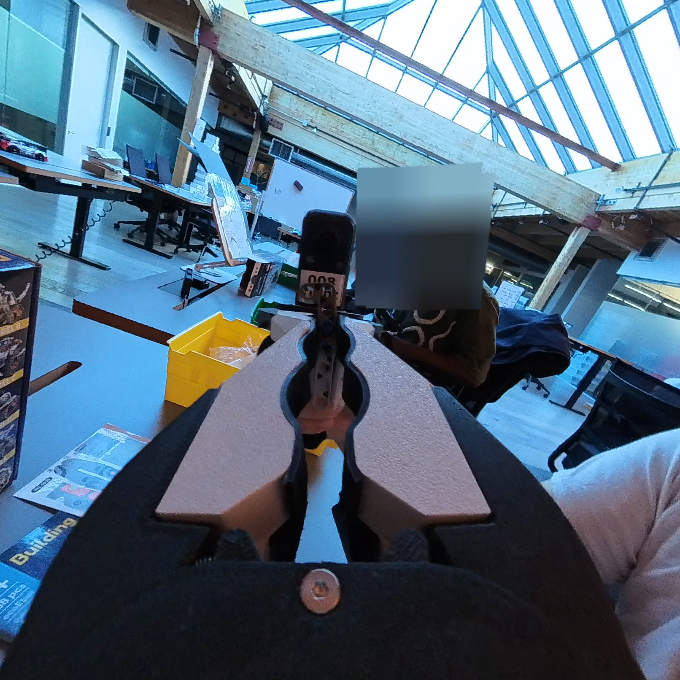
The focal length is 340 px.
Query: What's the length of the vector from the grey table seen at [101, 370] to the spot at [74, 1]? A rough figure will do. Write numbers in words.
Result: Six thousand five hundred twelve millimetres.
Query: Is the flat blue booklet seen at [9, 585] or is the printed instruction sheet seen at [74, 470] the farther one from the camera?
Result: The printed instruction sheet.
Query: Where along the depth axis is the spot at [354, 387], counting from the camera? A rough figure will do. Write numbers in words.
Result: One hundred one millimetres.
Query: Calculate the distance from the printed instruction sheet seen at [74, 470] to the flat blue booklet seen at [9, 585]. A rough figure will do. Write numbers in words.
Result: One hundred twenty-four millimetres.
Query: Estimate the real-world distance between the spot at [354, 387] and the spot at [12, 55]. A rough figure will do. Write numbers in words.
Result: Six thousand two hundred fifty-one millimetres.
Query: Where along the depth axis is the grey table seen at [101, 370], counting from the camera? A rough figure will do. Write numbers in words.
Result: Five hundred thirty millimetres.
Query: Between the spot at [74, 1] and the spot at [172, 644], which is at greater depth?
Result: The spot at [74, 1].
